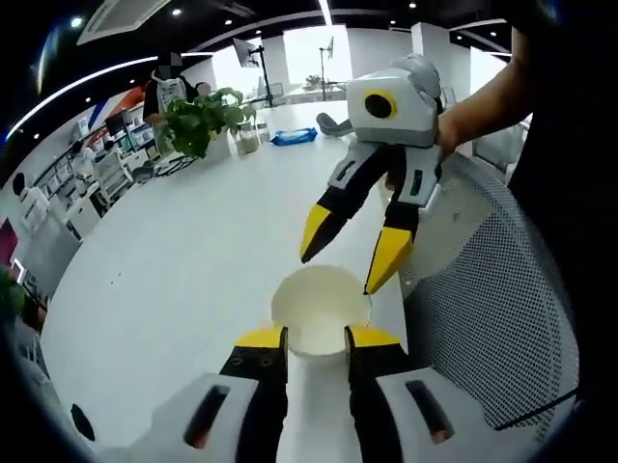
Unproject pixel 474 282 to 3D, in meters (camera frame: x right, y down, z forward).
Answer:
(0.208, 0.067, 0.197)

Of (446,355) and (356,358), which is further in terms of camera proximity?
(446,355)

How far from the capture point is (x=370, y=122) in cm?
15.6

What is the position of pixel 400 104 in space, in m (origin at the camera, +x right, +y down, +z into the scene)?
(0.067, -0.098, 0.126)

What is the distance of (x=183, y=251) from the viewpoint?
0.359 m

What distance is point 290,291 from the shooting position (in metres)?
0.142

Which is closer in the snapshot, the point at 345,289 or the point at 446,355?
the point at 345,289

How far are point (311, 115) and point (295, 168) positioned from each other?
798 millimetres

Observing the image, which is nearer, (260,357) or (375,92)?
(260,357)

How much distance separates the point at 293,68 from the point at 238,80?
59.30 inches

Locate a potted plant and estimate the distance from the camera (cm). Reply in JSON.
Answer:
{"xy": [203, 121], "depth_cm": 55.1}

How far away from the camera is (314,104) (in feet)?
4.982

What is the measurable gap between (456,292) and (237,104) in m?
0.822

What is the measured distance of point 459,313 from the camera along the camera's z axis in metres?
0.200

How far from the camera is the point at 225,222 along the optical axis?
1.362 feet

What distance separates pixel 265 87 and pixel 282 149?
64.90 inches

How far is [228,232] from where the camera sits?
15.19 inches

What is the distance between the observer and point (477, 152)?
1.320 m

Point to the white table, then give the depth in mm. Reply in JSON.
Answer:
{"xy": [183, 260], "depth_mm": 340}

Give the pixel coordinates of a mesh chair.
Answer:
(492, 318)

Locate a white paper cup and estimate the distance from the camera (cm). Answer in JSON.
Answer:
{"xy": [321, 311], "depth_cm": 13.2}
